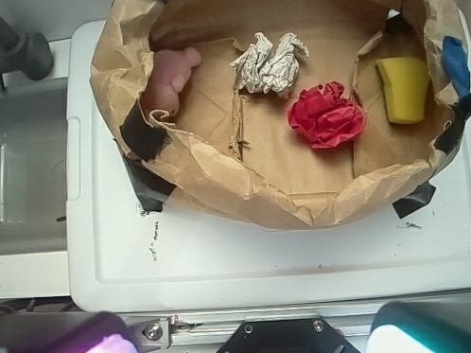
Which sits in front relative to the camera, the red paper wad or the sink? red paper wad
If I'm looking through this camera, how far away is the white paper? (in centimetres) No need to be exact. Just the number. 26
How wide do my fingers need to spread to hold the red paper wad? (in centimetres) No need to be exact. Just the number. 5
